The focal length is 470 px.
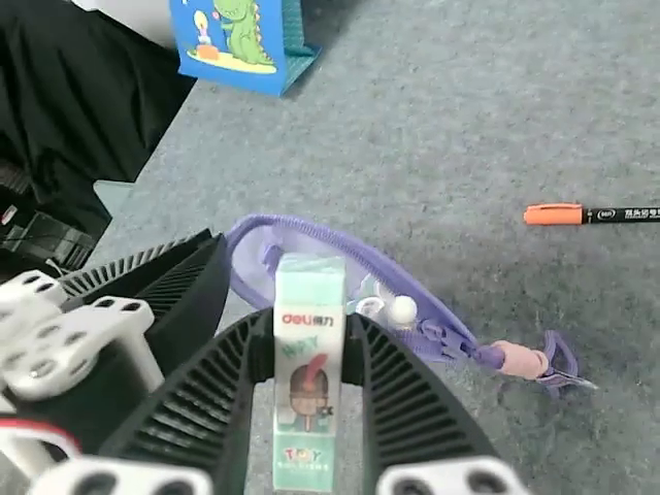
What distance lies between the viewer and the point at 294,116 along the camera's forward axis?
54.6cm

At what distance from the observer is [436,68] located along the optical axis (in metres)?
0.468

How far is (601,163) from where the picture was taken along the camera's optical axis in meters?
0.349

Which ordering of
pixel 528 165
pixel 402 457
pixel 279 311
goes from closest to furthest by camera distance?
pixel 402 457
pixel 279 311
pixel 528 165

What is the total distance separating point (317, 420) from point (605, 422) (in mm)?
256

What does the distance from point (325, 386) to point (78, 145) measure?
38.39 inches

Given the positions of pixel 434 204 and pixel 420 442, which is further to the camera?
pixel 434 204

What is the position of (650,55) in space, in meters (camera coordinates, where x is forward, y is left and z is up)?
(0.361, -0.253, 0.145)

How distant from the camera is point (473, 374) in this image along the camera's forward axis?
0.349 meters

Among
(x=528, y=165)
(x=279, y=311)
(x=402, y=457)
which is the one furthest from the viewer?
(x=528, y=165)

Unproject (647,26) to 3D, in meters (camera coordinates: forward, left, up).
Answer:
(0.373, -0.259, 0.174)

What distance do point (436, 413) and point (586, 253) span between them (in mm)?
294

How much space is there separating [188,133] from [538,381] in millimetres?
521

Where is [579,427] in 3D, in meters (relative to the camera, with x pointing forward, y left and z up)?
(0.307, -0.166, -0.121)

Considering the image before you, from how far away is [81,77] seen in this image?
0.860 meters

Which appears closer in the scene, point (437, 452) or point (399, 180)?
point (437, 452)

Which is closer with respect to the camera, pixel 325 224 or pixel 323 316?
pixel 323 316

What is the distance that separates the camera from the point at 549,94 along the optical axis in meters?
0.392

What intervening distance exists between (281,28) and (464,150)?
257 mm

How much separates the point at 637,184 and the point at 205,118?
0.504 m

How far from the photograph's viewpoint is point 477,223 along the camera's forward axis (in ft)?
1.243

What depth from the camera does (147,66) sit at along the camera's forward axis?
841 mm

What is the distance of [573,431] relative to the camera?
1.009 ft
